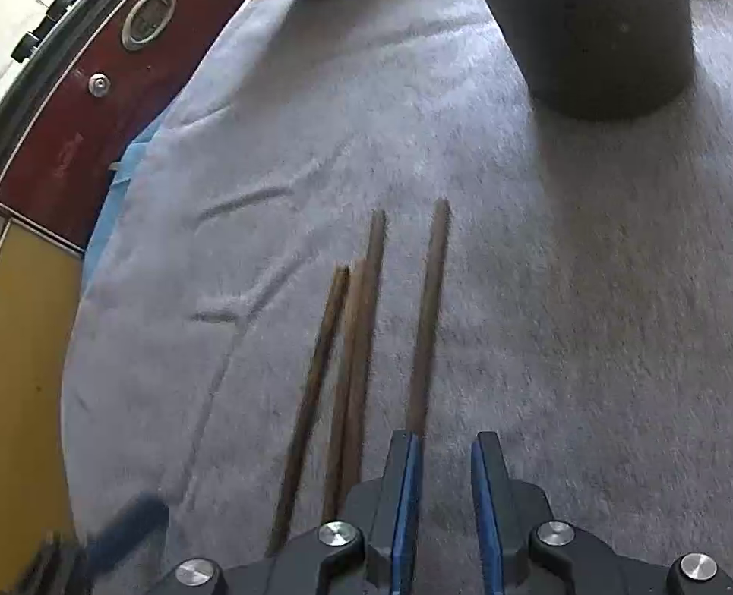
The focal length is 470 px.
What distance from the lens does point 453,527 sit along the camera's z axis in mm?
129

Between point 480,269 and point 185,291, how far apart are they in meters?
0.18

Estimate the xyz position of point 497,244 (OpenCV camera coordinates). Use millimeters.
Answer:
(45, -19, 158)

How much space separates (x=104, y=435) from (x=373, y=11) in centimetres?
34.5

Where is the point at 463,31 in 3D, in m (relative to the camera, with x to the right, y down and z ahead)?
(0.048, -0.147, 0.222)

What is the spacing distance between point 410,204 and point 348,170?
4.8 centimetres

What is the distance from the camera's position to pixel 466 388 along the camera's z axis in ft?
0.47

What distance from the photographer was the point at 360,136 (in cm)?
22.8

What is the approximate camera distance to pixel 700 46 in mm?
138

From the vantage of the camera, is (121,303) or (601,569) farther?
(121,303)

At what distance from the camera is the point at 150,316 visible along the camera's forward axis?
28.5 cm

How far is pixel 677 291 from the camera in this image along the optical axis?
0.381 ft

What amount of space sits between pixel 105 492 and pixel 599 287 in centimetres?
30.5

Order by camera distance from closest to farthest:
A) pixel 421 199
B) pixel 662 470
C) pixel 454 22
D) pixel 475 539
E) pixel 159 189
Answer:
1. pixel 662 470
2. pixel 475 539
3. pixel 421 199
4. pixel 454 22
5. pixel 159 189

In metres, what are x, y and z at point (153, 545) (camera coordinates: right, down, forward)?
(-0.121, 0.129, 0.208)

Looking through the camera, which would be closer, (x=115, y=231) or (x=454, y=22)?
(x=454, y=22)

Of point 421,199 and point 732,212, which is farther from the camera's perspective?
point 421,199

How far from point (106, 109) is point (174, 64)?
118 millimetres

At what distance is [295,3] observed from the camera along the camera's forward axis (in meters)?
0.39

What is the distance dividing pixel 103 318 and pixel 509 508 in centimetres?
35.0

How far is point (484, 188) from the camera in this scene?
6.75 inches

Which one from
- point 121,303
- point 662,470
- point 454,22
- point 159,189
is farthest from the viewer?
point 159,189

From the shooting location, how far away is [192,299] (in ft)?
0.85
